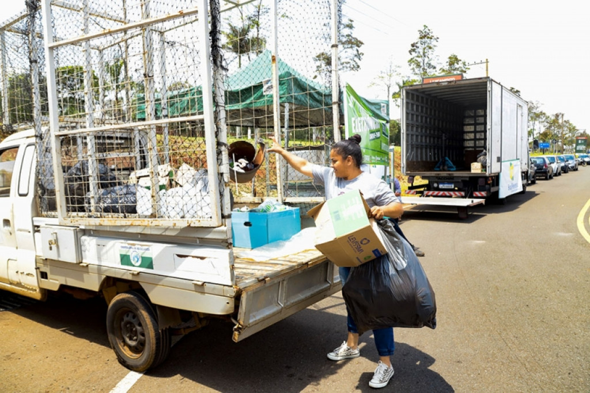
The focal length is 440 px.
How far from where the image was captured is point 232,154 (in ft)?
14.5

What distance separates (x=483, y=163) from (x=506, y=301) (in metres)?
8.22

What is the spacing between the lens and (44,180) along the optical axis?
14.1ft

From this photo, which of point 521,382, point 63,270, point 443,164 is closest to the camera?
point 521,382

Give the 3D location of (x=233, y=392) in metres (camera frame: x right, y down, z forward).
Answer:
(-0.46, 1.46, 3.30)

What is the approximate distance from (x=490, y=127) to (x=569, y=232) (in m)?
3.74

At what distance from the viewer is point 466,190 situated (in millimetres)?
12508

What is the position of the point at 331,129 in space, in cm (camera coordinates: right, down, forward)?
(53, -99, 653)

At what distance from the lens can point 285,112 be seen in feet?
21.1

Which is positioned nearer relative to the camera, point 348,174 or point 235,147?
point 348,174

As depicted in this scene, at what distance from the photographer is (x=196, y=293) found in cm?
307

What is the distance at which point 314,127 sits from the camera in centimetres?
589

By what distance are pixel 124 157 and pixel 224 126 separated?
187 cm

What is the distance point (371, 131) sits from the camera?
297 inches

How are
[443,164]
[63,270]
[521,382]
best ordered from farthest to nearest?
[443,164] > [63,270] > [521,382]

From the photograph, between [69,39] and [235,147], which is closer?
[69,39]

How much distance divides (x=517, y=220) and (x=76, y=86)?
10.5 m

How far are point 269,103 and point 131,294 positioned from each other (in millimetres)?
3498

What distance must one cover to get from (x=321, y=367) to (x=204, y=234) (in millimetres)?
1581

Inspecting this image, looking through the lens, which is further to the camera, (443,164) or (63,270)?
(443,164)

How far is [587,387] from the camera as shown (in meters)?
3.21

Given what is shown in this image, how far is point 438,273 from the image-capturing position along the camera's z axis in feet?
21.1

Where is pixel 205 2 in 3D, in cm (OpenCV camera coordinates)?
(-58, -127, 289)
